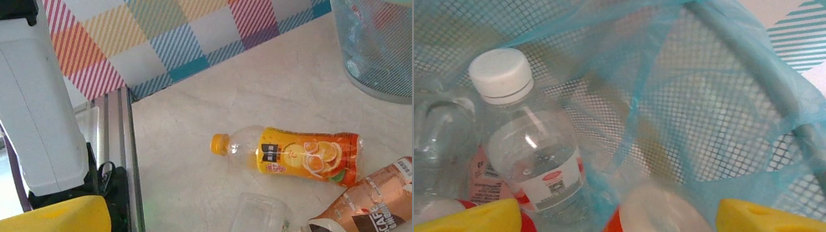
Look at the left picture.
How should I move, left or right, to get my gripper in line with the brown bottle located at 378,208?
Right.
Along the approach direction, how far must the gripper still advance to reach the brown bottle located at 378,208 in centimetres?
17.9 cm.
